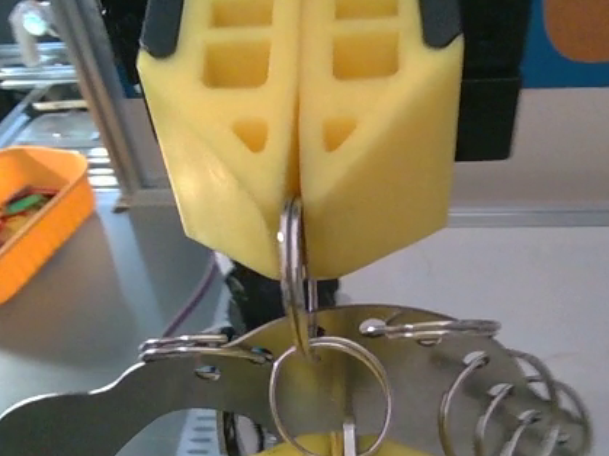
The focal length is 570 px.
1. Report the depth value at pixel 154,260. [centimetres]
69.1 cm
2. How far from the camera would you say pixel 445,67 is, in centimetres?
8.4 cm
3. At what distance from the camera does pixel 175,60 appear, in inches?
3.5 in
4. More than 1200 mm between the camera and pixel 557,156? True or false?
false
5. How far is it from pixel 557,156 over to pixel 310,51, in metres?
0.726 m
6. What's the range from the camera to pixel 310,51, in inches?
3.5 in
